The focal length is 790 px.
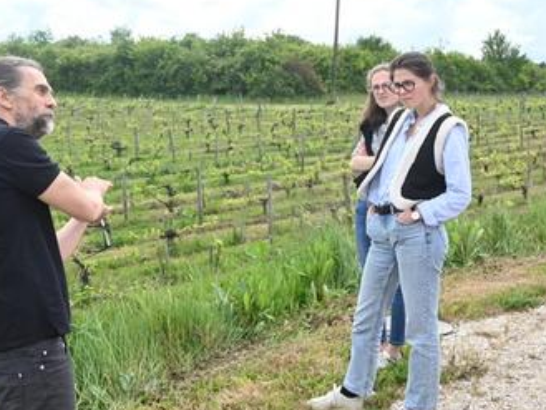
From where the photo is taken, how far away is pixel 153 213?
1360cm

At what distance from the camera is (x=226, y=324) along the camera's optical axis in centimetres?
584

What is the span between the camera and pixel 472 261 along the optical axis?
8.24 meters

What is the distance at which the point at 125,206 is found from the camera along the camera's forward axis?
12778mm

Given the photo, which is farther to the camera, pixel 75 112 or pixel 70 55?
pixel 70 55

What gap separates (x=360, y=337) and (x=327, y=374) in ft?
2.16

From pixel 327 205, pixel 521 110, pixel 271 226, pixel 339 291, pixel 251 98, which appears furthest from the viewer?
pixel 251 98

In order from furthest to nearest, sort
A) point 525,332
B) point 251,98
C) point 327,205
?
point 251,98 > point 327,205 > point 525,332

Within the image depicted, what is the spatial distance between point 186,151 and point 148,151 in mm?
1084

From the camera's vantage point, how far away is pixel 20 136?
2432mm

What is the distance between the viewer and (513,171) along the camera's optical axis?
17.4m

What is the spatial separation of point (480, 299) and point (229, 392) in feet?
8.70

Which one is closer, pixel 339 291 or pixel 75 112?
pixel 339 291

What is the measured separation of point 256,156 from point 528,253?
12109mm

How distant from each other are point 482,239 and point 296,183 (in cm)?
747

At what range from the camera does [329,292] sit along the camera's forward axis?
6810 millimetres

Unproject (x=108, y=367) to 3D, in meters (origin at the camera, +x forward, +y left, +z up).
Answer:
(4.97, 1.03, -1.01)

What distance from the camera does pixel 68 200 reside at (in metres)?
2.47

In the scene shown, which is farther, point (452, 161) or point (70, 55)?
point (70, 55)

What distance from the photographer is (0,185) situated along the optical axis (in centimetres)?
242

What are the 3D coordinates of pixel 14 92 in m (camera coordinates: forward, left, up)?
(2.53, 0.84, 0.36)

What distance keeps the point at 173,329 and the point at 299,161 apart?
13.7 m

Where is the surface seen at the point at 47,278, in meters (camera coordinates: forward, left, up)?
(2.53, 0.72, -0.23)
